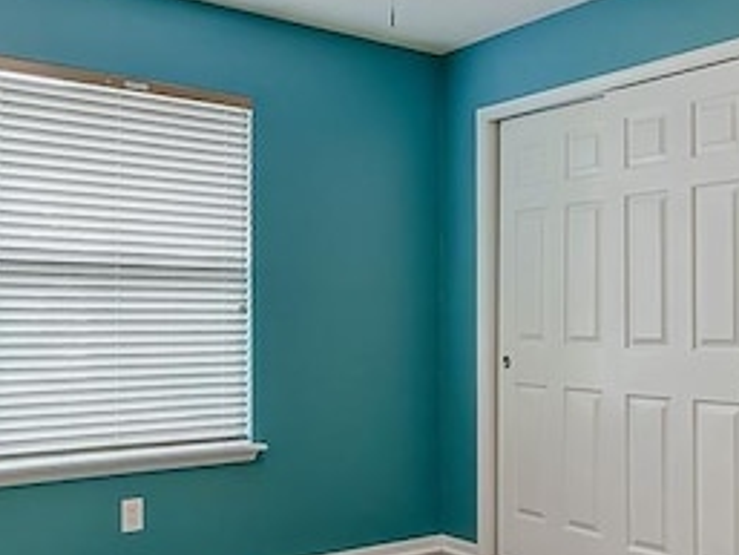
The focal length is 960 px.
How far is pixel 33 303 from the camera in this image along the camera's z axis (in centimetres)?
368

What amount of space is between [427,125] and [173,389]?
1745 millimetres

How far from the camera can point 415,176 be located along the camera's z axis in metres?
4.61

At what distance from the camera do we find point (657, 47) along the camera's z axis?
3577mm

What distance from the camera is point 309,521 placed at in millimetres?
4245

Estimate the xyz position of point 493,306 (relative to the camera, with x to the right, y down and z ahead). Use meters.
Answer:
(0.59, 0.13, 4.43)

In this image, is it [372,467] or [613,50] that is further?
[372,467]

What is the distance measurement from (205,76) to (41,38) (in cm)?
64

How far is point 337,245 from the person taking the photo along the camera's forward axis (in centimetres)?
438

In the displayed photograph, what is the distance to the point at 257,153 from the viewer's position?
4.17 meters

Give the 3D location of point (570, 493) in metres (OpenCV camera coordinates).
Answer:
(0.86, 0.91, 4.00)

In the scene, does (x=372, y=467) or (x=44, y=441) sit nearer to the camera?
(x=44, y=441)

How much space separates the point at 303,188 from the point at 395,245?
1.78ft

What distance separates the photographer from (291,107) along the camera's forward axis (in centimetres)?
427

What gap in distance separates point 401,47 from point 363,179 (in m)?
0.69

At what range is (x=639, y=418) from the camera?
3685mm

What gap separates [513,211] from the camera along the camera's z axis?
435 centimetres

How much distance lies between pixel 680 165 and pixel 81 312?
233 cm

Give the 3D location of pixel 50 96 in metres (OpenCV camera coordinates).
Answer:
(-1.17, -0.67, 3.71)

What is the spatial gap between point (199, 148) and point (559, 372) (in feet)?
5.84
